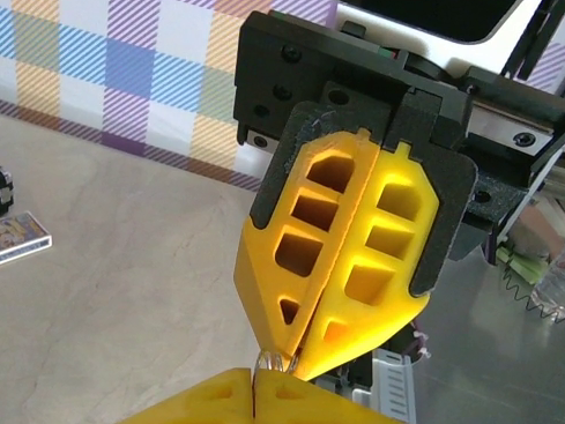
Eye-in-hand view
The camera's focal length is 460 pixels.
Q: For this image, determine the depth of the spot at pixel <544, 348>. Answer in a sentence.
A: Its depth is about 64.2 cm.
Q: is the spot at pixel <136, 81> nearer to camera compared to the spot at pixel <536, 102>
Reply YES or NO.
A: NO.
Q: Give me the direct distance from the spot at pixel <351, 42> to the spot at pixel <118, 106>. Tell me briefly.
A: About 77.3 cm, straight-line.
Q: farther from camera: the spot at pixel <218, 238> or the spot at pixel <351, 42>? Tell me briefly.
A: Looks like the spot at pixel <218, 238>.
Q: How far does the spot at pixel <441, 109> lie from the point of view of this shot? Answer in a sentence.
A: The camera is 13.0 cm from the spot at pixel <441, 109>.
Q: In this picture, how far from the camera is the spot at pixel <118, 106>? Tell me briefly.
A: Approximately 82.7 cm.
Q: What's the spatial distance between the spot at pixel <536, 102> and the spot at pixel <544, 348>? Tell me briefly.
A: Somewhere around 61.8 cm.
